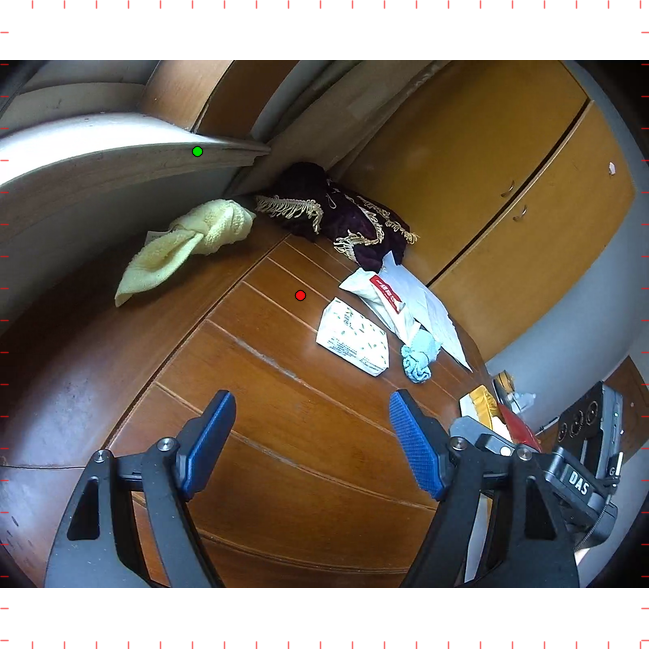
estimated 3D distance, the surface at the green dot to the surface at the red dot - 17.6 cm
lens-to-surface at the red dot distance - 26.1 cm
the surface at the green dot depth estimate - 15.2 cm
